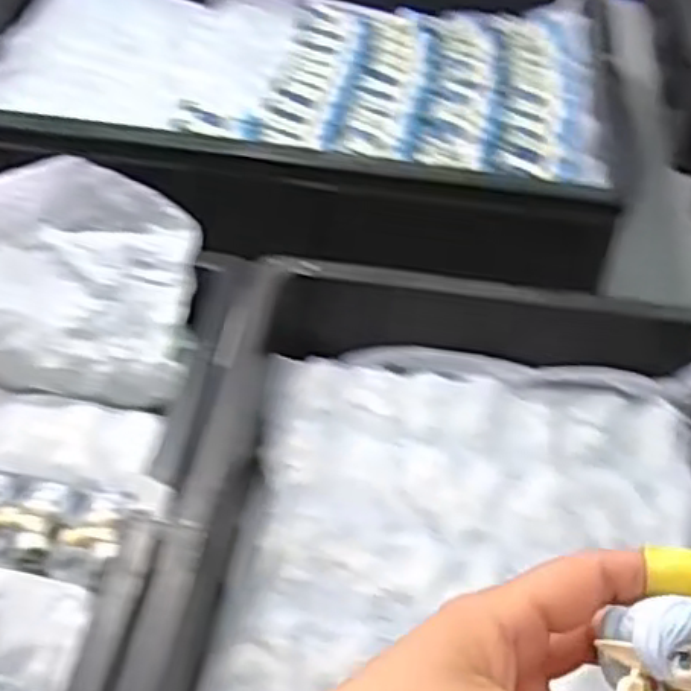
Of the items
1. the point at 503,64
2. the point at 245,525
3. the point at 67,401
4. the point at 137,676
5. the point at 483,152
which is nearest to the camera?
the point at 137,676

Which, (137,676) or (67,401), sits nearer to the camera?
(137,676)

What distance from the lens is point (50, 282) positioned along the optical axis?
57.6cm

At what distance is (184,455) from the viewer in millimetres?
467

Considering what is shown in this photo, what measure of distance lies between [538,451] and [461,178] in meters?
0.216

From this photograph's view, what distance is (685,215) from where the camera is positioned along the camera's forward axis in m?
0.821

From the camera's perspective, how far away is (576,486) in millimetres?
547

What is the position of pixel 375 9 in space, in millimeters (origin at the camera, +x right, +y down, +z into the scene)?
(30, -338, 939)

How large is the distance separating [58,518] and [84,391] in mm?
91

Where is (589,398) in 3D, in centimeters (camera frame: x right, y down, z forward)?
(15.8, 3.4, 59.6)

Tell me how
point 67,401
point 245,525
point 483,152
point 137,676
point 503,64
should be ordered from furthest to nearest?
point 503,64 → point 483,152 → point 67,401 → point 245,525 → point 137,676

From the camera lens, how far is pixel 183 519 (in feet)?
1.426

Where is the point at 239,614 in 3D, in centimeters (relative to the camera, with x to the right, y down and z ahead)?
(-5.4, 13.8, 46.7)

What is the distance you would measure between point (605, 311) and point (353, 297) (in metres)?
0.166

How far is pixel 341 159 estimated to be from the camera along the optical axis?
0.695 m

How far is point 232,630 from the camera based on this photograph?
460 mm

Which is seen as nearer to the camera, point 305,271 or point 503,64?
point 305,271

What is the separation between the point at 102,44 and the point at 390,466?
0.561m

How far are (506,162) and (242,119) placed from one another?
0.218 m

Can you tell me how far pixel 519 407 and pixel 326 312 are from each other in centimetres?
14.1

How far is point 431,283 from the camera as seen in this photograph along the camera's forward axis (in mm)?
622

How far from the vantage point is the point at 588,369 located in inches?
23.86

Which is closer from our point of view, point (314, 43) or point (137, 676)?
point (137, 676)
